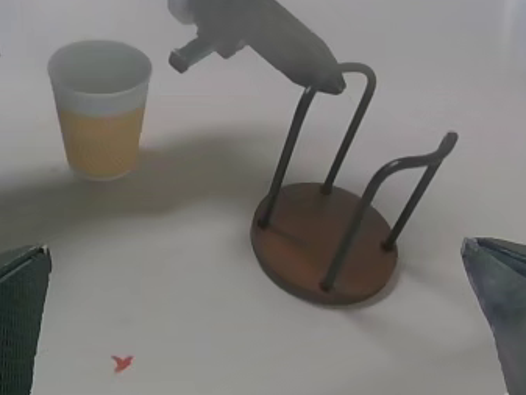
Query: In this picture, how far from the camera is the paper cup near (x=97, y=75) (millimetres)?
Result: 454
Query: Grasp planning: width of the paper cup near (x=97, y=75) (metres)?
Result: 0.059
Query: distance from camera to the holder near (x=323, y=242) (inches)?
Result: 17.3
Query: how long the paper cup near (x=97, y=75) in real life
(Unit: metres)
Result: 0.103
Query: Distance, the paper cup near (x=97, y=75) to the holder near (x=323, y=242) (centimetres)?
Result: 20.4
